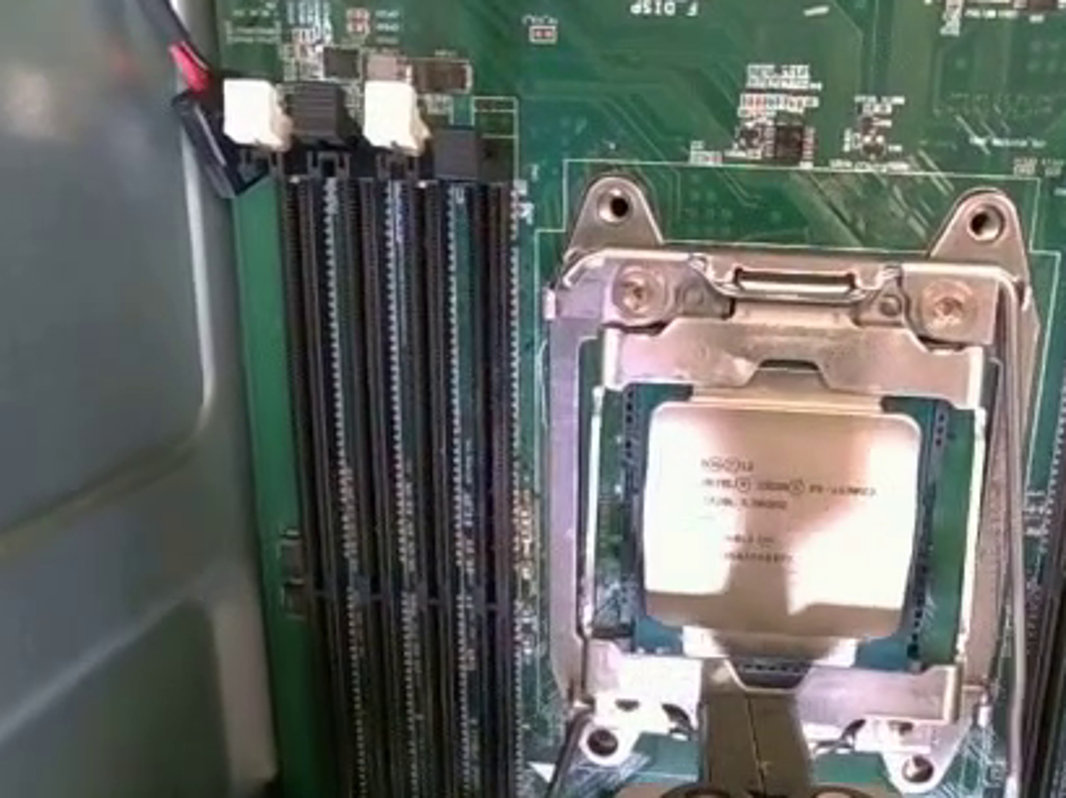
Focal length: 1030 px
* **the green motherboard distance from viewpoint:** 15 centimeters.
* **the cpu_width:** 4 centimeters.
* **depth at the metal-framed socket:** 16 centimeters.
